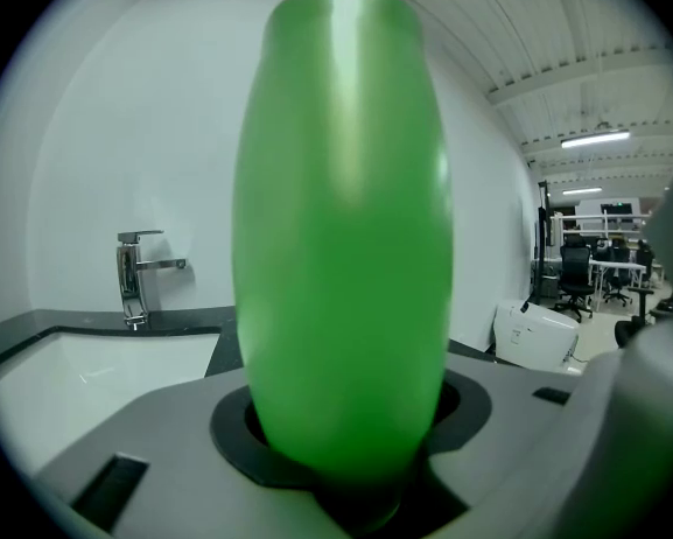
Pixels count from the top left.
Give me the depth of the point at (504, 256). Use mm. 1111 millimeters.
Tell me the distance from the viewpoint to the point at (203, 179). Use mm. 320 millimeters.
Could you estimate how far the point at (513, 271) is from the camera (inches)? 51.5 inches.
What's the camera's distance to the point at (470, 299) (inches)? 33.4 inches.
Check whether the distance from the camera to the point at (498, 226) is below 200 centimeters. Yes.
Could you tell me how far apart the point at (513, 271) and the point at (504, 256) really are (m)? 0.469 meters.
